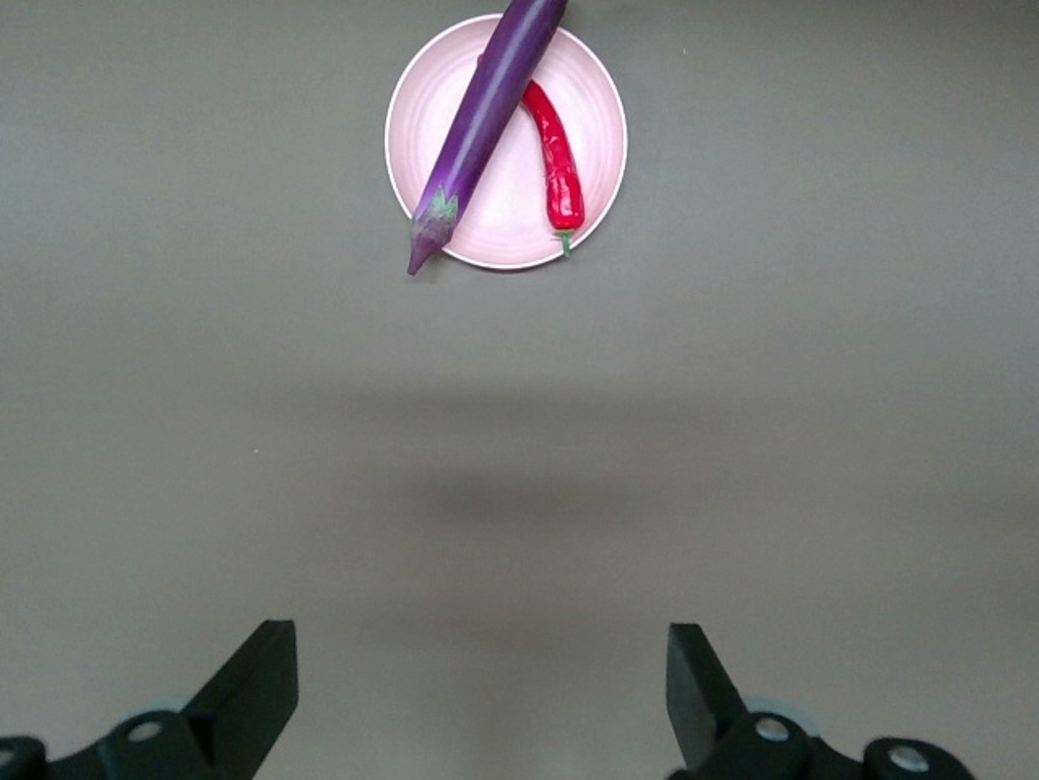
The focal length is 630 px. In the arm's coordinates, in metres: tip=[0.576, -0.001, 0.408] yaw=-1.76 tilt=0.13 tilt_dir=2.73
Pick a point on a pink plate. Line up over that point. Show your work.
Pink plate: at (504, 234)
Going straight down, the gripper lands at: (526, 366)
Offset right in the picture ≈ -0.017 m
Offset up in the picture ≈ 0.115 m
Picture right, in the arm's axes = (cos(yaw), sin(yaw)) = (cos(-1.76), sin(-1.76)) = (-0.188, -0.982)
Picture up, in the arm's axes = (-sin(yaw), cos(yaw)) = (0.982, -0.188)
Move = offset right · picture right + offset up · picture up = -0.017 · (-0.188, -0.982) + 0.115 · (0.982, -0.188) = (0.116, -0.005) m
New position = tip + move = (0.576, -0.001) + (0.116, -0.005) = (0.692, -0.006) m
Distance to move = √(0.116² + (-0.005)²) = 0.116 m
Lined up before moving (within 0.02 m)? 0.116 ≥ 0.02, so no
